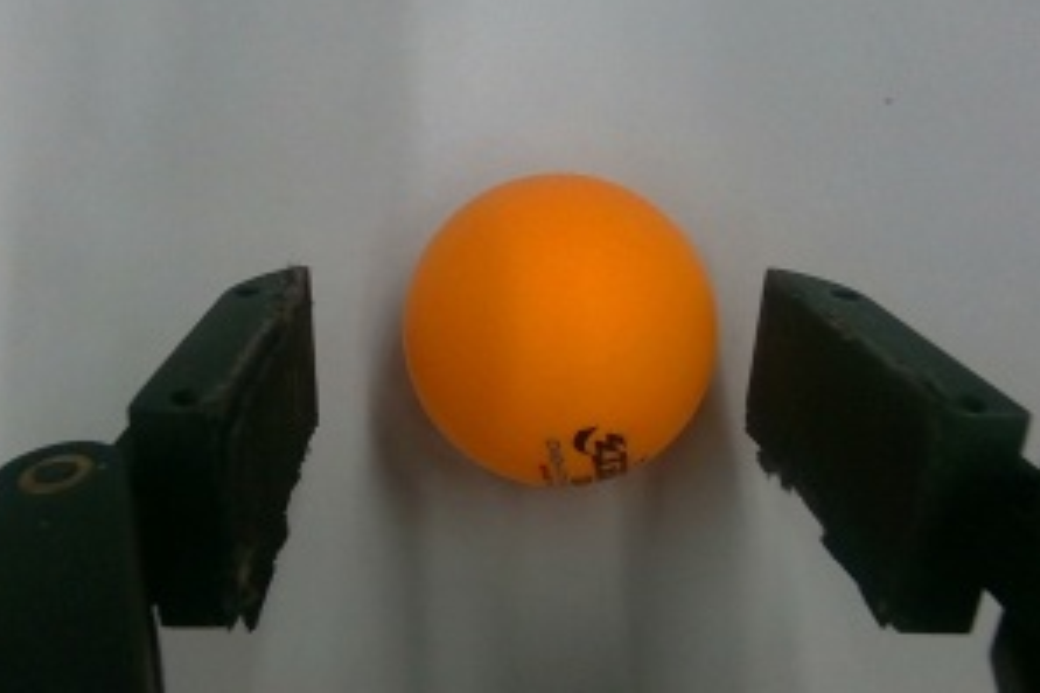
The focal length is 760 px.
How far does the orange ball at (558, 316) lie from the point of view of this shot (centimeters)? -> 8.7 centimeters from the camera.
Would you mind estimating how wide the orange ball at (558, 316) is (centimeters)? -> I'd put it at 3.9 centimeters.
